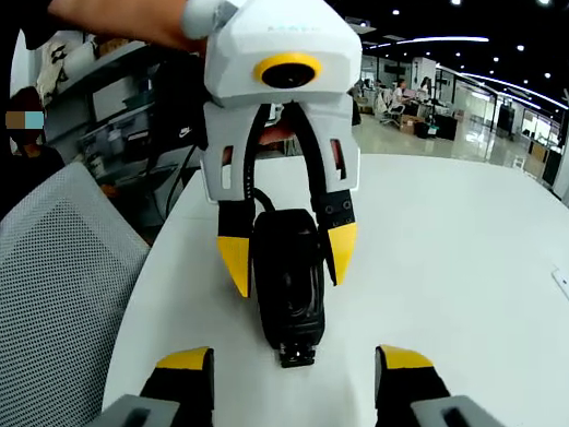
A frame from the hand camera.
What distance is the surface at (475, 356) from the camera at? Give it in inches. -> 4.5 inches
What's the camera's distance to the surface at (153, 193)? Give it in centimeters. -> 116.2 centimeters
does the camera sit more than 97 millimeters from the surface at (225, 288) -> yes
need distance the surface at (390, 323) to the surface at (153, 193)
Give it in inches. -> 51.9 inches
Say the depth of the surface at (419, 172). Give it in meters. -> 0.433 meters
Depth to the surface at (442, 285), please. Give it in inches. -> 7.4 inches
